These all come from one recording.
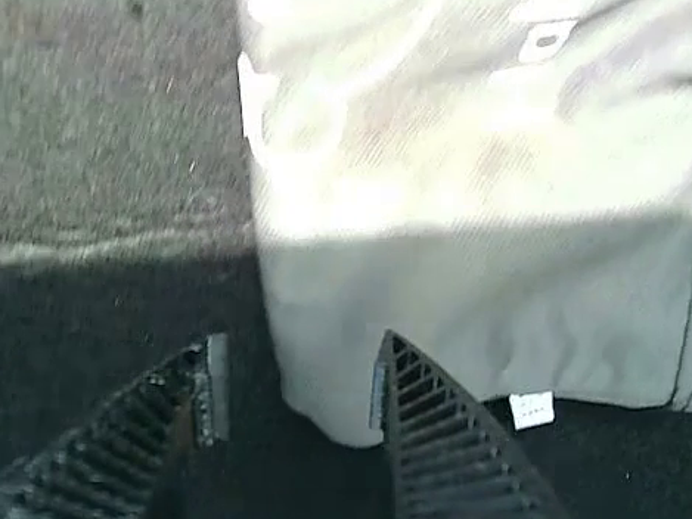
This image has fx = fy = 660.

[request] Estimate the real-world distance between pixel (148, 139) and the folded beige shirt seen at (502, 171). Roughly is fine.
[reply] About 12 cm
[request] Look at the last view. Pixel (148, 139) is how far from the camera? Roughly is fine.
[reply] About 21 cm
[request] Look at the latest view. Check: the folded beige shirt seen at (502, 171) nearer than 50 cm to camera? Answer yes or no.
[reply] Yes
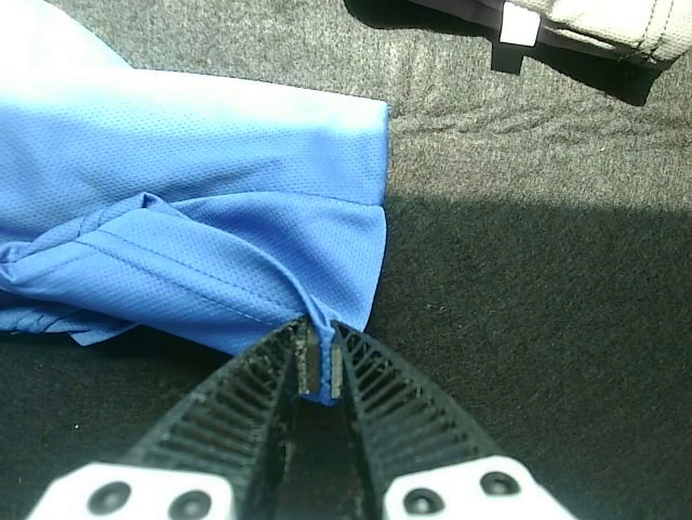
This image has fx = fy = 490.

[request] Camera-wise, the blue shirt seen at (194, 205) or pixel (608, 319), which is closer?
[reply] The blue shirt seen at (194, 205)
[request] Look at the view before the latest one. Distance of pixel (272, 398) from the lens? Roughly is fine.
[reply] About 24 cm
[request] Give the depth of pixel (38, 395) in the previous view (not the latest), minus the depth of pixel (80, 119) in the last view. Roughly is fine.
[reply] 8 cm
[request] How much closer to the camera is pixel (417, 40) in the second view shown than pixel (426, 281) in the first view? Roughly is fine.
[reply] 3 cm
